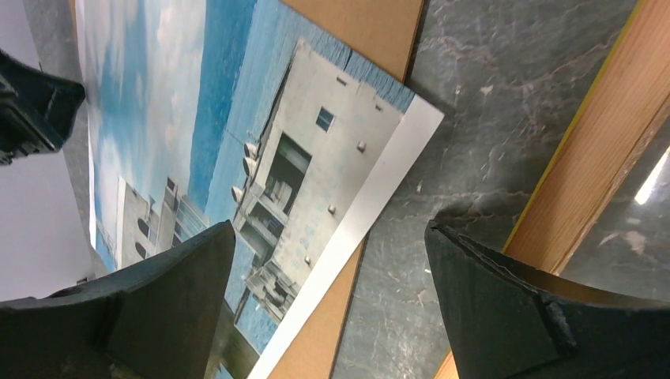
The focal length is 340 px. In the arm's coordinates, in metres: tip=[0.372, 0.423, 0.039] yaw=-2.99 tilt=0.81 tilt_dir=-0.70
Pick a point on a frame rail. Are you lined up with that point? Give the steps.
Frame rail: at (600, 150)
Spot straight below the gripper: (362, 209)
Offset right in the picture ≈ 0.088 m
Offset up in the picture ≈ 0.041 m
Picture right, in the arm's axes = (cos(yaw), sin(yaw)) = (cos(-2.99), sin(-2.99)) = (-0.989, -0.151)
Picture up, in the arm's axes = (-sin(yaw), cos(yaw)) = (0.151, -0.989)
Move = offset right × picture right + offset up × picture up = 0.088 × (-0.989, -0.151) + 0.041 × (0.151, -0.989) = (-0.081, -0.054) m
Target = tip + move = (0.372, 0.423) + (-0.081, -0.054) = (0.291, 0.369) m
Length of the move = √((-0.081)² + (-0.054)²) = 0.097 m
Lined up (within 0.02 m)? 0.097 ≥ 0.02, so no
